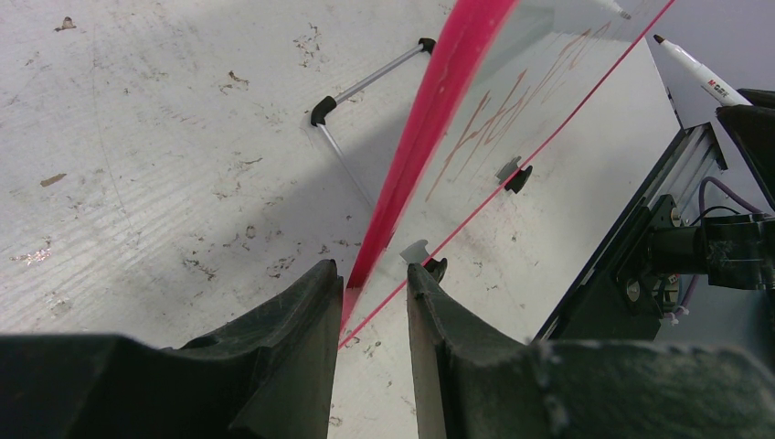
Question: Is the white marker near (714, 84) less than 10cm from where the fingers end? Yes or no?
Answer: No.

